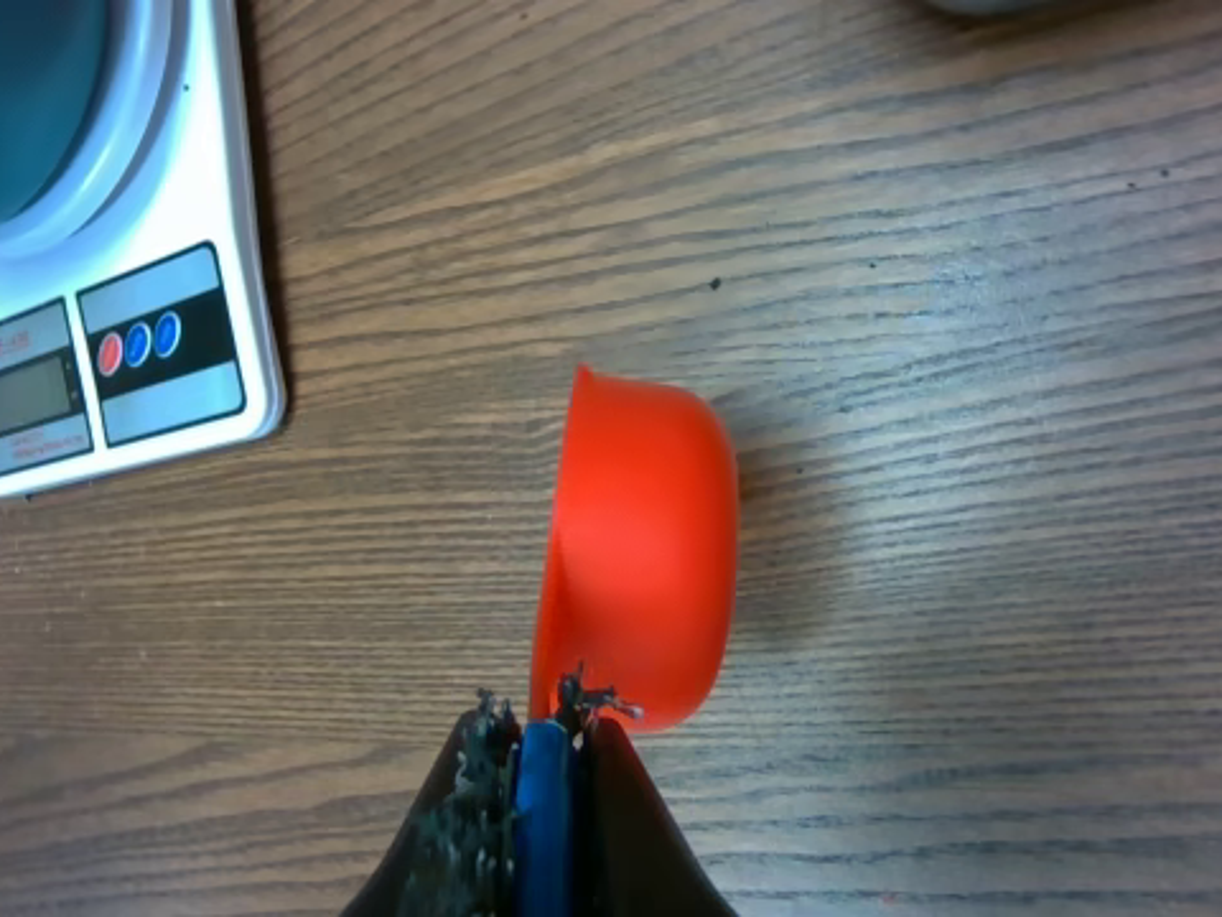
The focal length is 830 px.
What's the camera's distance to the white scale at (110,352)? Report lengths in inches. Estimated at 11.1 in.
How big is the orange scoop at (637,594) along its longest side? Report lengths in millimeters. Probably 52 mm.
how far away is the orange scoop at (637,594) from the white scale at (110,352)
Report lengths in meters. I get 0.234 m.
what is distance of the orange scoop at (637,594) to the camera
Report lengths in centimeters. Its depth is about 12.6 cm.
